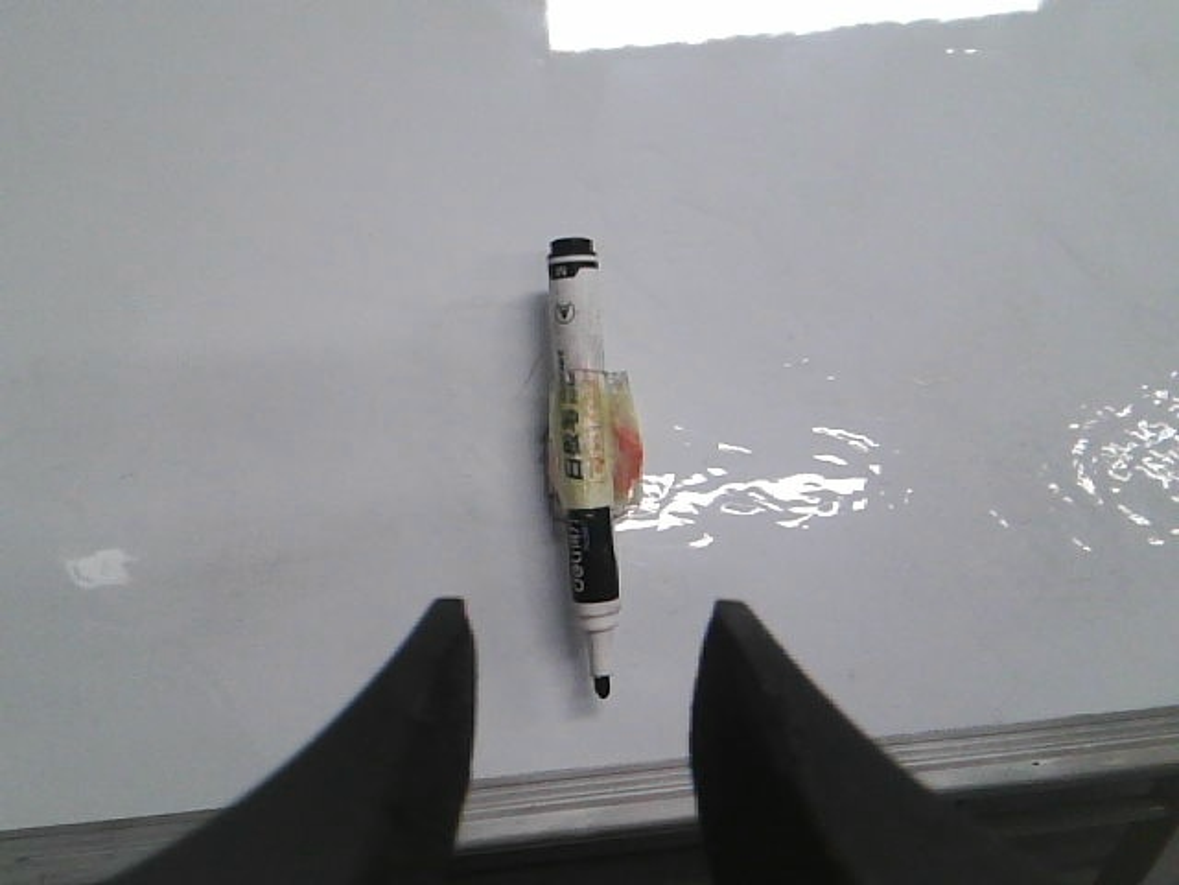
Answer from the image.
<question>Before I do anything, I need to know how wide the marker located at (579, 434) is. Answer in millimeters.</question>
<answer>Close to 17 millimeters.</answer>
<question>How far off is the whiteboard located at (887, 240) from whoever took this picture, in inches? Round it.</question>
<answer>Around 12 inches.</answer>
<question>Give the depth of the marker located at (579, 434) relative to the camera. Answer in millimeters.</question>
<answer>It's about 263 millimeters away.</answer>
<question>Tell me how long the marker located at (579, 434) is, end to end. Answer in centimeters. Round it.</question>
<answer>Somewhere around 13 centimeters.</answer>
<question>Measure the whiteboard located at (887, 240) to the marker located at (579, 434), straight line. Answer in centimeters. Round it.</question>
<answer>Close to 12 centimeters.</answer>
